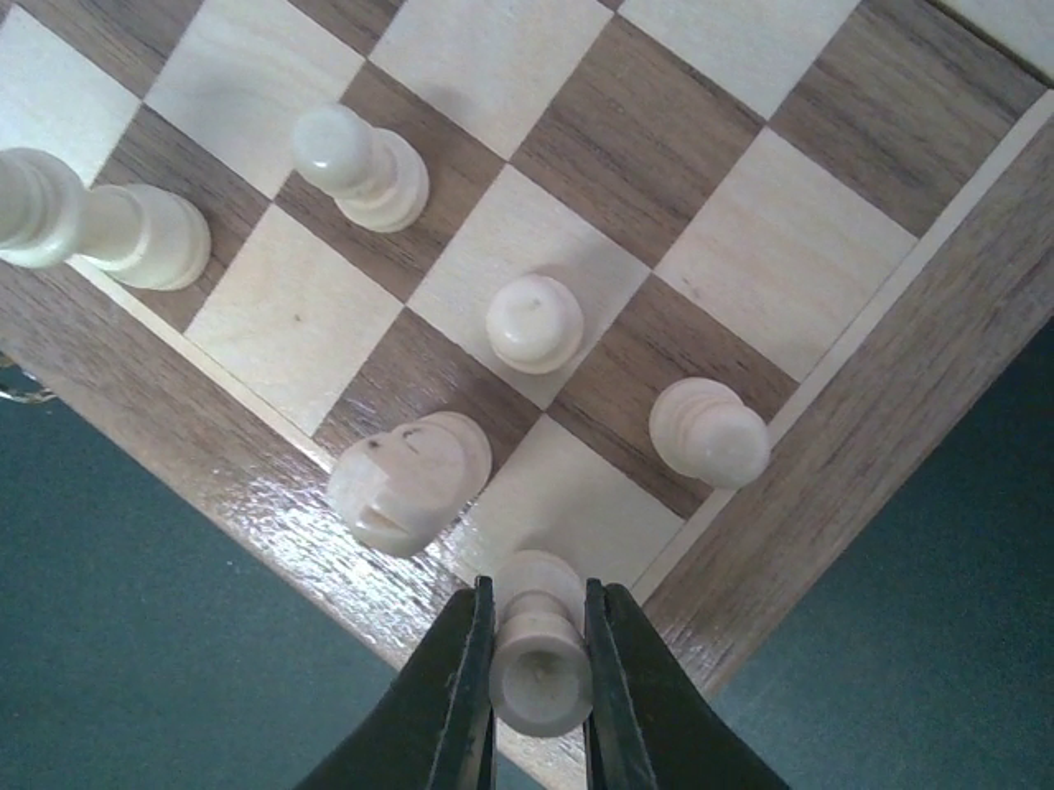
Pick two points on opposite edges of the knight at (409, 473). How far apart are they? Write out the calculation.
Actual size ≈ 1.5 cm
Edges: (374, 435), (452, 520)
Apparent size = √((452 − 374)² + (520 − 435)²) = 115 px
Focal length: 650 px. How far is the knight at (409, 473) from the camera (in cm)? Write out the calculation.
Depth = focal length × actual size ÷ apparent size = 650 × 1.5 ÷ 115 = 8.5 cm
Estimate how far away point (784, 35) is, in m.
0.102
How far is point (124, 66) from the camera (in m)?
0.115
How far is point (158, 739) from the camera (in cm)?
15.2
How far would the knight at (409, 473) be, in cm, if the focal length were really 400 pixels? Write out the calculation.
Depth = focal length × actual size ÷ apparent size = 400 × 1.5 ÷ 115 = 5.2 cm
